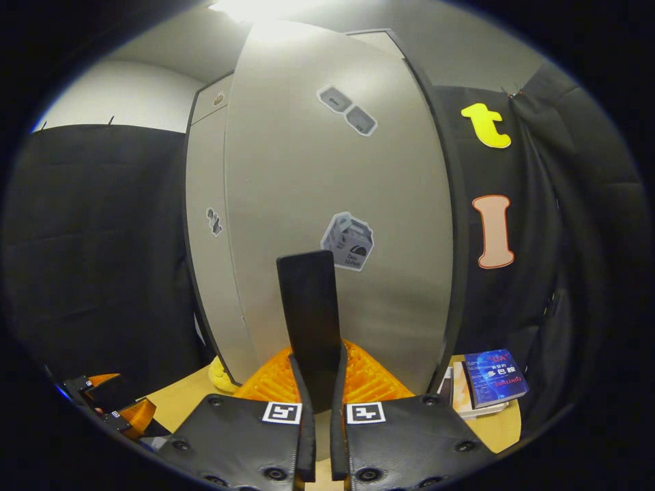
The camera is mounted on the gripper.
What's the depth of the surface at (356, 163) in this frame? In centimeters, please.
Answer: about 11.9 centimeters
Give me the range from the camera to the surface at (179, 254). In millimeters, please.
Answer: about 465 millimeters
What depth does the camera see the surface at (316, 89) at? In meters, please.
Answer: about 0.118 meters
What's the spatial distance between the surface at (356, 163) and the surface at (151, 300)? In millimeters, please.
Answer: about 605 millimeters
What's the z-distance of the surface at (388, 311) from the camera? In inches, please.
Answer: about 5.0 inches
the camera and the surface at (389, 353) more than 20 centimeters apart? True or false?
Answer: false
